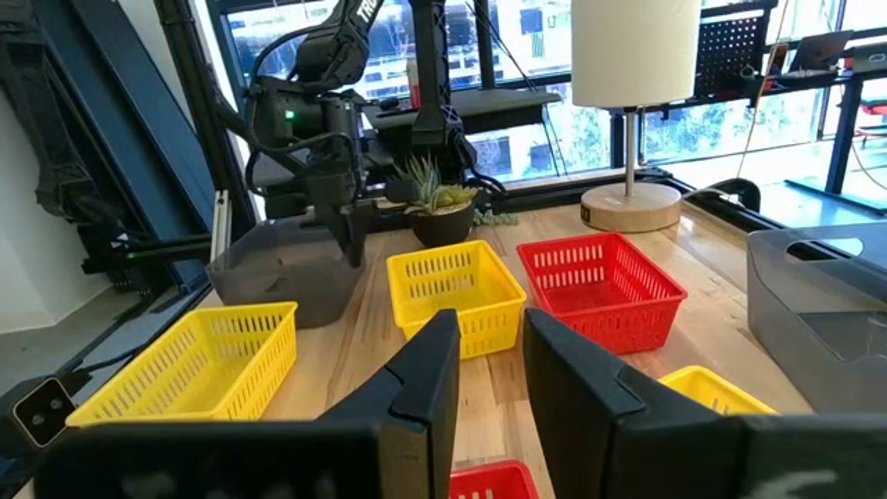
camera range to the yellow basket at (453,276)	52.2 cm.
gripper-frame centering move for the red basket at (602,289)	15.5 cm right; 15.3 cm down.
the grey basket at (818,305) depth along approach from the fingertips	24.1 cm.
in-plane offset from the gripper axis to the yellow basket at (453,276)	0.5 cm left; 15.5 cm down.
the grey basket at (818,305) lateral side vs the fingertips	Right.
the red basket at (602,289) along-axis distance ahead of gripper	34.5 cm.
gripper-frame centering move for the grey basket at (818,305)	30.2 cm right; 11.9 cm down.
